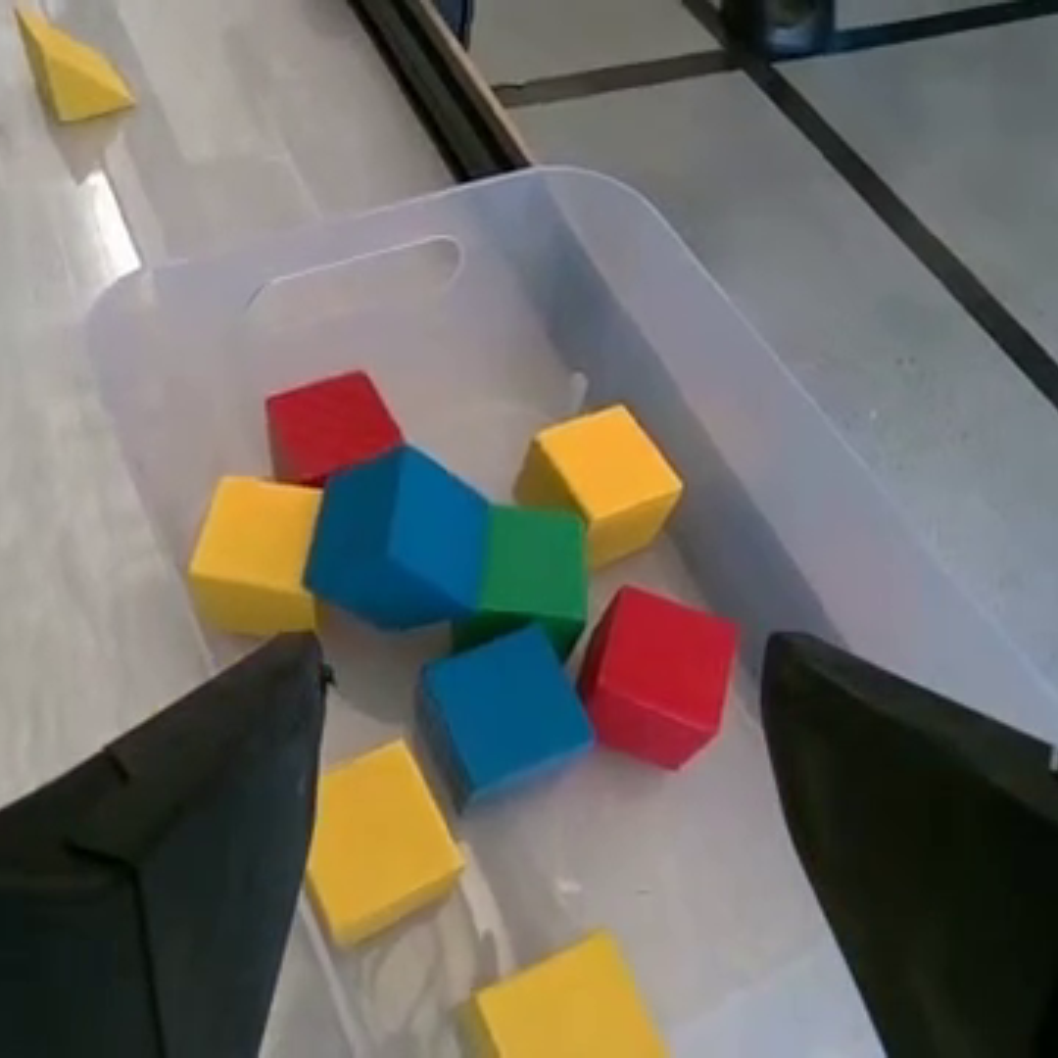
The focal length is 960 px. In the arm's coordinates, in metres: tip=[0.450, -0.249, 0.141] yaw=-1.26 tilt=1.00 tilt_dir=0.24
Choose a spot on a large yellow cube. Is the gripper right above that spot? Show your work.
Large yellow cube: pixel (254, 601)
Spot straight below the gripper: (432, 964)
Error right in the image: about -0.046 m
Error up in the image: about 0.075 m
Image right, in the arm's axes = (cos(yaw), sin(yaw)) = (cos(-1.26), sin(-1.26)) = (0.306, -0.952)
Image up, in the arm's axes = (-sin(yaw), cos(yaw)) = (0.952, 0.306)
Move = error right * image right + error up * image up = -0.046 * (0.306, -0.952) + 0.075 * (0.952, 0.306) = (0.057, 0.067) m
Goal = tip + move = (0.450, -0.249) + (0.057, 0.067) = (0.507, -0.182) m
Distance to move = sqrt(0.057^2 + 0.067^2) = 0.088 m
Lined up (within 0.02 m)? 0.088 >= 0.02, so no
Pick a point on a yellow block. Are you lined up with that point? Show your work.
Yellow block: pixel (383, 853)
Spot straight below the gripper: (432, 964)
Error right in the image: about -0.013 m
Error up in the image: about 0.014 m
Image right, in the arm's axes = (cos(yaw), sin(yaw)) = (cos(-1.26), sin(-1.26)) = (0.306, -0.952)
Image up, in the arm's axes = (-sin(yaw), cos(yaw)) = (0.952, 0.306)
Move = error right * image right + error up * image up = -0.013 * (0.306, -0.952) + 0.014 * (0.952, 0.306) = (0.009, 0.017) m
Goal = tip + move = (0.450, -0.249) + (0.009, 0.017) = (0.459, -0.232) m
Distance to move = sqrt(0.009^2 + 0.017^2) = 0.019 m
Lined up (within 0.02 m)? 0.019 < 0.02, so yes
